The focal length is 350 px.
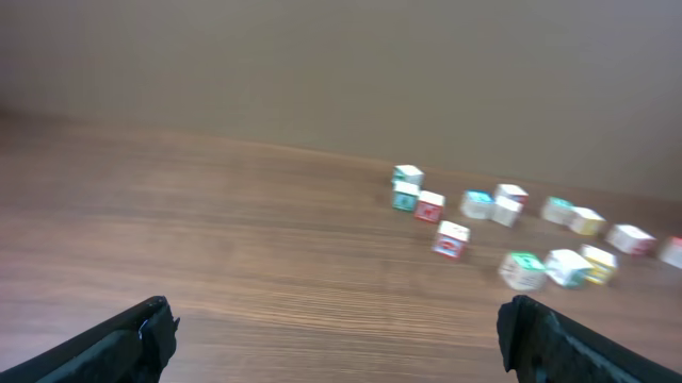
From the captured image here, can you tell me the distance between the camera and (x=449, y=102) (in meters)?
0.578

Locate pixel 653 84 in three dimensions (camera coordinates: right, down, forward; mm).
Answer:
(514, -178, 564)

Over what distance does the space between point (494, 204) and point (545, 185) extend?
8.91 inches

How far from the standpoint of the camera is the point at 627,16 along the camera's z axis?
511 mm

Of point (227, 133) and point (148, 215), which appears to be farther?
point (227, 133)

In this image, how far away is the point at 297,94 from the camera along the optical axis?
1.865 ft

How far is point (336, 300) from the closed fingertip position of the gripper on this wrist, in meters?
0.239

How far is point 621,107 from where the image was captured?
583mm

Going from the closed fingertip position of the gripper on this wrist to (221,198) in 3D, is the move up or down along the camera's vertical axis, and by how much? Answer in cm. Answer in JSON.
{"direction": "up", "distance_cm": 2.6}

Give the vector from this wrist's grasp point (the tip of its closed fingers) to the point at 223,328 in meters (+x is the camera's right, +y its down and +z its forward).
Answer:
(-0.095, 0.076, 0.183)

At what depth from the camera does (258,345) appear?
27.1 cm

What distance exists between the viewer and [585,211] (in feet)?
1.682

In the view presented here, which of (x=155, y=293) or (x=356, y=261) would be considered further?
(x=356, y=261)

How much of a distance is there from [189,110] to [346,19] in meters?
0.298

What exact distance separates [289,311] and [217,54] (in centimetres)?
42.0

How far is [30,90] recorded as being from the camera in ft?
1.835

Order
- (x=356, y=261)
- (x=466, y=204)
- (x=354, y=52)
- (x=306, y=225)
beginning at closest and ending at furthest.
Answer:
(x=356, y=261) < (x=306, y=225) < (x=466, y=204) < (x=354, y=52)

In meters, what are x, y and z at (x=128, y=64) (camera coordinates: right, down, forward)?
(-0.336, -0.202, 0.541)

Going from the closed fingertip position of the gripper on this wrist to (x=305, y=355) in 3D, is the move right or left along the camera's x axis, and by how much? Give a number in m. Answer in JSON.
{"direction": "left", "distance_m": 0.027}

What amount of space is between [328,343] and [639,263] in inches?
17.98

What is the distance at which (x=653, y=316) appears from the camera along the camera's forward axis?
37.8 cm

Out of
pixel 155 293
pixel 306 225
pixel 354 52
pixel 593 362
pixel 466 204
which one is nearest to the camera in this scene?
pixel 593 362

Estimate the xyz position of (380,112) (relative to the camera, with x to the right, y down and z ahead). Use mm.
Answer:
(67, -136, 586)

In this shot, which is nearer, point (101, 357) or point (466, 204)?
point (101, 357)

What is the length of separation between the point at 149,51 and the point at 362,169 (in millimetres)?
382

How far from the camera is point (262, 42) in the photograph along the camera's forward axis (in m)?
0.526

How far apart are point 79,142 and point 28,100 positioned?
0.165 metres
